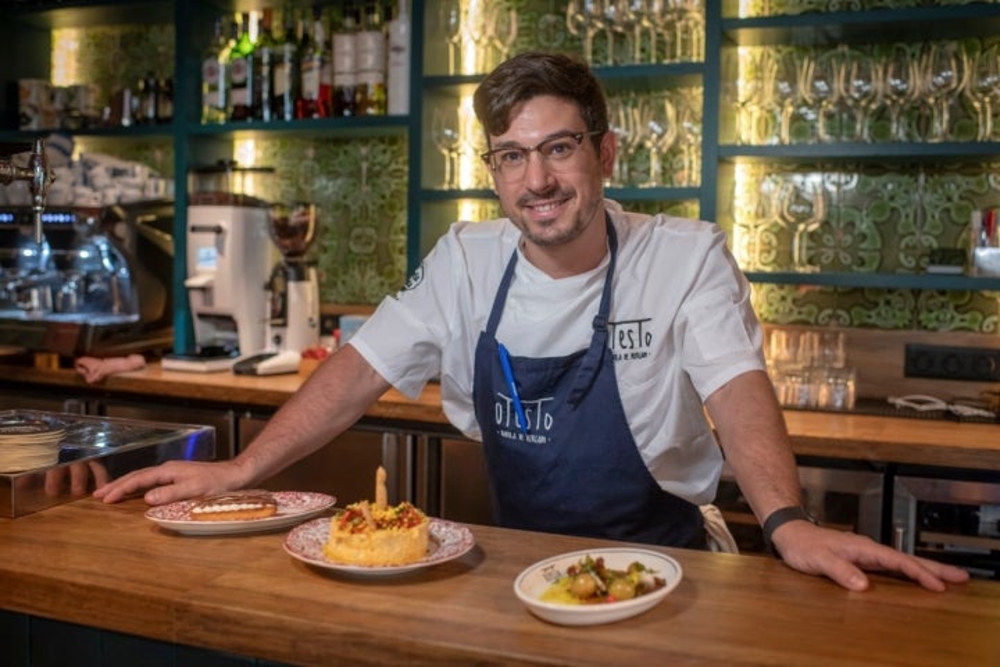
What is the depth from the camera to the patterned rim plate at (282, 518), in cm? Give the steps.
Edge pixels: (150, 521), (335, 503)
Physical span parallel to the image plane: about 28.6 cm
Span in the image = sqrt((335 - 150)^2 + (521 - 503)^2) = 186 px
Focal length: about 1150 px
Distance = focal length * physical span / span in the image = 1150 * 28.6 / 186 = 176.8 cm
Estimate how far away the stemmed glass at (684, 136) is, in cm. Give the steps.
Edge pixels: (683, 87), (682, 186)
Physical span parallel to the image plane: about 33.0 cm
Span in the image = sqrt((683 - 682)^2 + (186 - 87)^2) = 99 px
Distance = focal length * physical span / span in the image = 1150 * 33.0 / 99 = 383.3 cm
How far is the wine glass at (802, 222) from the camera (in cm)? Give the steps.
Edge pixels: (806, 181), (806, 272)
Physical span parallel to the image plane: about 29.6 cm
Span in the image = 272 - 181 = 91 px
Distance = focal length * physical span / span in the image = 1150 * 29.6 / 91 = 374.1 cm
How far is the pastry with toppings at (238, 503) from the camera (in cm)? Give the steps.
Edge pixels: (188, 511), (277, 503)
Physical span parallel to the image plane: about 13.7 cm
Span in the image = sqrt((277 - 188)^2 + (511 - 503)^2) = 89 px
Distance = focal length * physical span / span in the image = 1150 * 13.7 / 89 = 177.0 cm
